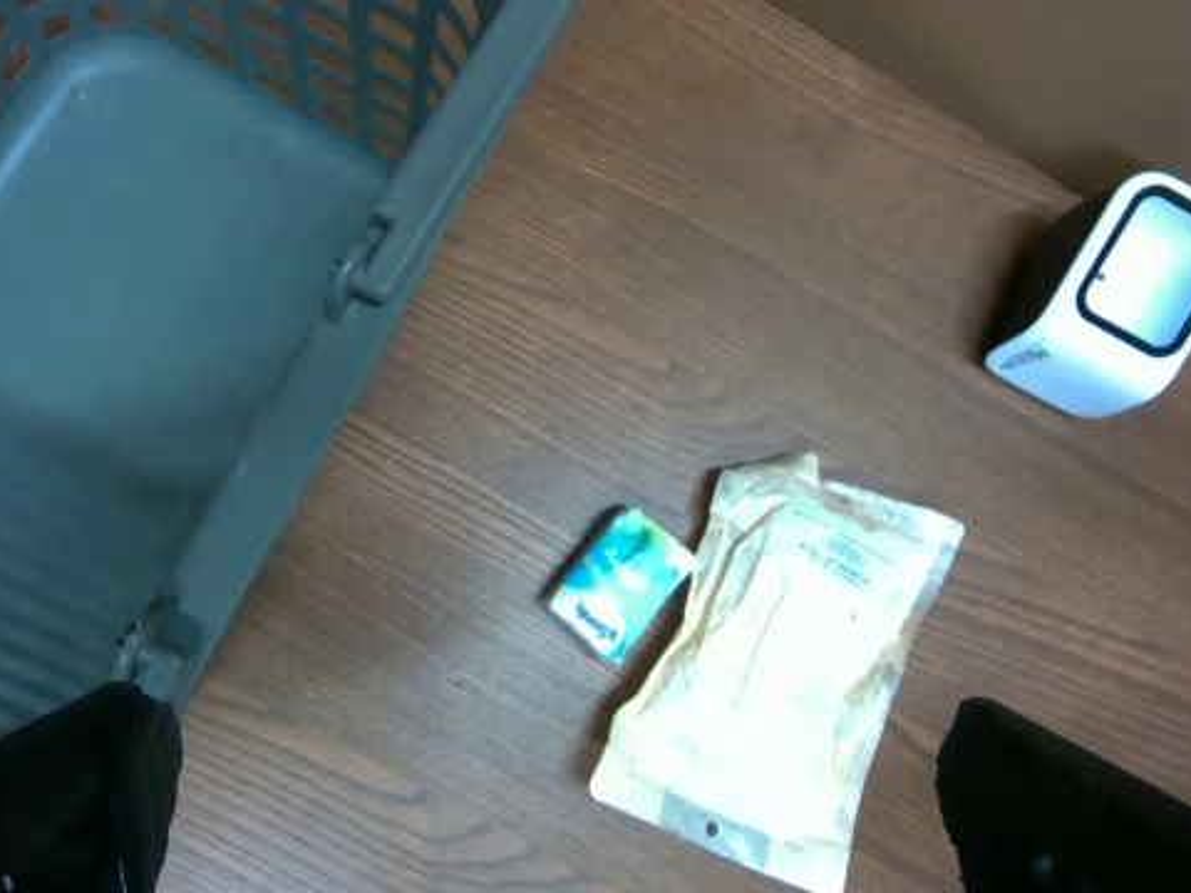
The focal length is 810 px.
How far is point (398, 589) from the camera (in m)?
0.450
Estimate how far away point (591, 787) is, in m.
0.425
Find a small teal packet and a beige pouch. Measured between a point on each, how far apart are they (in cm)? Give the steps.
Small teal packet: pixel (631, 569), depth ~ 44.0 cm
Beige pouch: pixel (748, 730), depth ~ 43.6 cm
Offset across the image ~ 10.8 cm
Depth offset = 44.0 - 43.6 = 0.4 cm
Straight-line distance = sqrt(offset across the image**2 + depth offset**2) = sqrt(10.8**2 + 0.4**2) = 10.8 cm
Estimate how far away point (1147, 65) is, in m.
0.451
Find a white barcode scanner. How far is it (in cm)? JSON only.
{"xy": [1137, 259], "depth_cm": 45.8}
